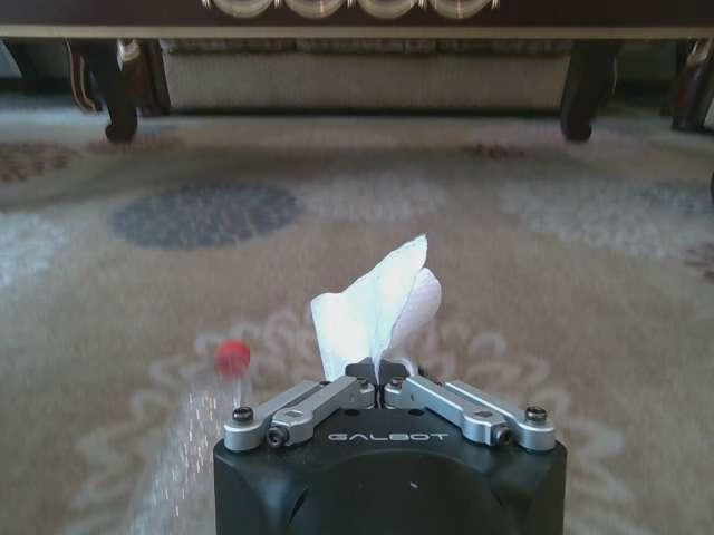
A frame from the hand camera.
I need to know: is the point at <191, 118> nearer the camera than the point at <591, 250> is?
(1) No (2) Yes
(1)
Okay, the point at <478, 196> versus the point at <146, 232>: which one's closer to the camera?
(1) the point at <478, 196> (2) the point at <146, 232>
(2)
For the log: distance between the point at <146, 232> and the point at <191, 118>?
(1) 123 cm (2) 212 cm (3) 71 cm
(1)
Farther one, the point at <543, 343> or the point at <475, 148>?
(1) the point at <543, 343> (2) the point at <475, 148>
(2)
